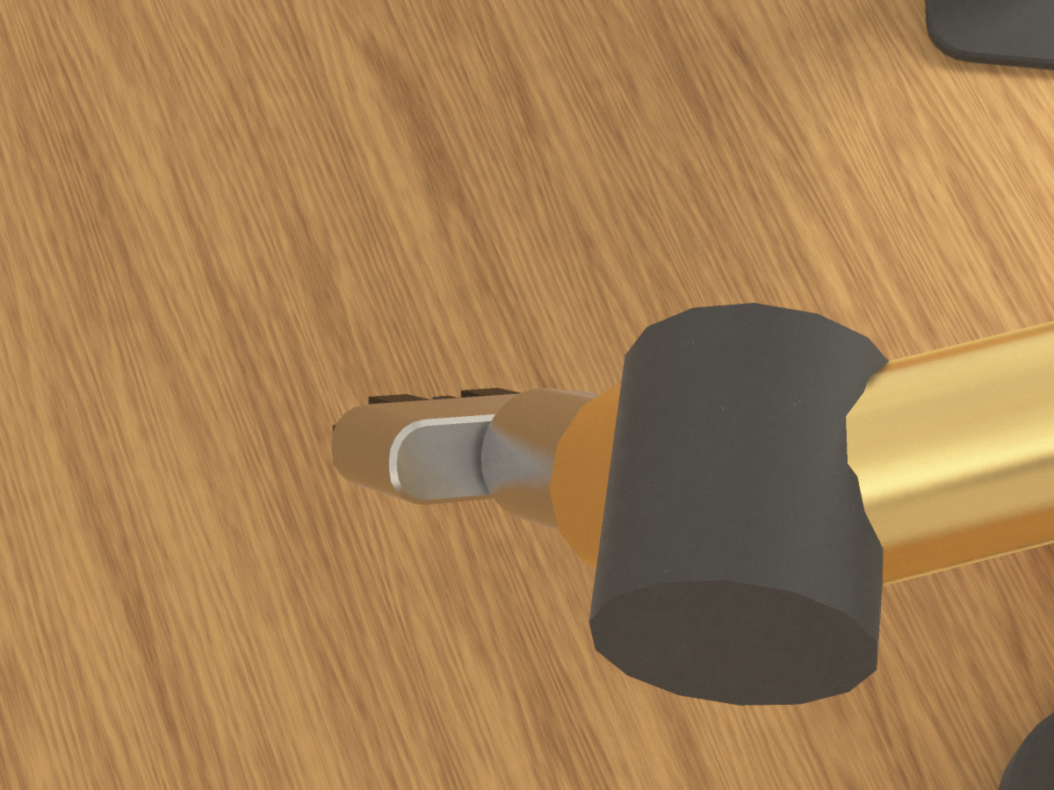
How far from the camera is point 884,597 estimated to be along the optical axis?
52.27 inches

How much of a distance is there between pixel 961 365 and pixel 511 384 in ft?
2.086

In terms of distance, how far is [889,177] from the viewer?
1470mm

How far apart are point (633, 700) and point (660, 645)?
541 mm

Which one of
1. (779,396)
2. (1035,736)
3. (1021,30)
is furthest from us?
(1021,30)

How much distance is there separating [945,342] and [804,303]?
0.282ft

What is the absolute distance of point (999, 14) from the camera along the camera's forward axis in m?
1.530

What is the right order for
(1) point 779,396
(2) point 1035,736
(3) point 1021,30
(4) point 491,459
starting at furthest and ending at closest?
(3) point 1021,30, (2) point 1035,736, (4) point 491,459, (1) point 779,396

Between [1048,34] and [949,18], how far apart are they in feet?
0.210

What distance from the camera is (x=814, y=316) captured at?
2.470 ft

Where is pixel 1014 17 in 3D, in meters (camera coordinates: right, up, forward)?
(0.311, 0.241, 1.530)

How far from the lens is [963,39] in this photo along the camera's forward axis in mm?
1517

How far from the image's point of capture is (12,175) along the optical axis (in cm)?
141.4

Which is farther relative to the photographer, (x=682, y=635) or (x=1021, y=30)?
(x=1021, y=30)

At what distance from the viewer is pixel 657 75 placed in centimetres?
149.4

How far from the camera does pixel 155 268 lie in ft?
4.564

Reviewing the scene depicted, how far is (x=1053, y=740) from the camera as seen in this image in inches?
49.45

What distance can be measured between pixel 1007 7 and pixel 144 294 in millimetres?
581

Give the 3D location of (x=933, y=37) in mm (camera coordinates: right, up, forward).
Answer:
(258, 227, 1520)

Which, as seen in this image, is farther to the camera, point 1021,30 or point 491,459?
point 1021,30

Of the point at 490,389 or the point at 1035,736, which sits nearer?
the point at 490,389

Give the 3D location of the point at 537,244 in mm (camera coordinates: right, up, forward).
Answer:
(7, 89, 1423)

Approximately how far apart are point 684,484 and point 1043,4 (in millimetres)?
902
